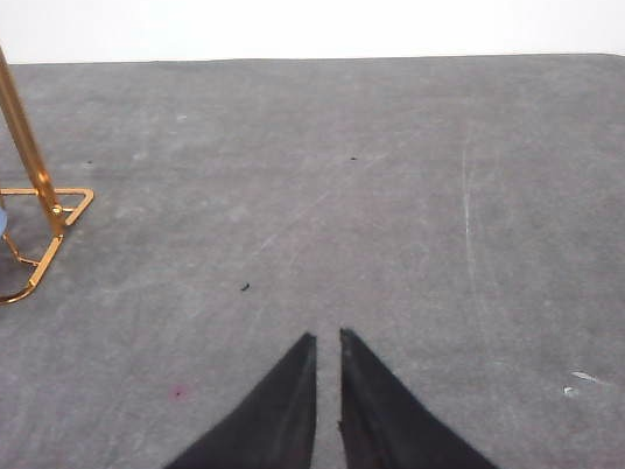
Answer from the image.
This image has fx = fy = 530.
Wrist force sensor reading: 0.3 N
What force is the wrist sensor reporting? 0.3 N
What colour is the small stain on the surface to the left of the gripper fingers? Pinkish red
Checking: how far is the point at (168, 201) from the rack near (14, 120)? 0.114 meters.
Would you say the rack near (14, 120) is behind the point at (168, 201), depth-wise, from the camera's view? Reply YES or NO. NO.
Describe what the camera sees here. A mostly bare grey surface with scuffs and small specks fills the view, with a plain white background beyond its far edge. Part of a shiny gold or copper-coloured wire stand is at the left edge, with a bit of something pale blue beside it. Two dark gripper fingers reach in from the bottom.
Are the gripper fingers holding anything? No, there is nothing between the fingers.
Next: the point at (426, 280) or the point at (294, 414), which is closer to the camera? The point at (294, 414).
